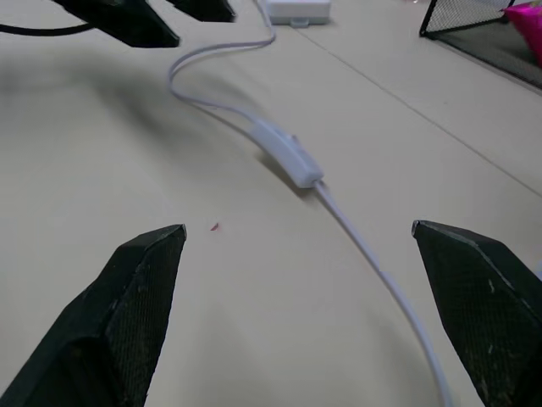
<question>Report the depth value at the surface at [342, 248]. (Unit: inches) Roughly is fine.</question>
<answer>8 inches</answer>
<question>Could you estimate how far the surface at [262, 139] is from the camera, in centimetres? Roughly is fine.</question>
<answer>23 centimetres</answer>
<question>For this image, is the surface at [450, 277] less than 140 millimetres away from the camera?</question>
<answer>yes</answer>
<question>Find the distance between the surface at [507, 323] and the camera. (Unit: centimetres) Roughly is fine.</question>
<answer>6 centimetres</answer>
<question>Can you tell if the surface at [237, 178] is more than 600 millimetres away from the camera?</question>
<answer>no</answer>
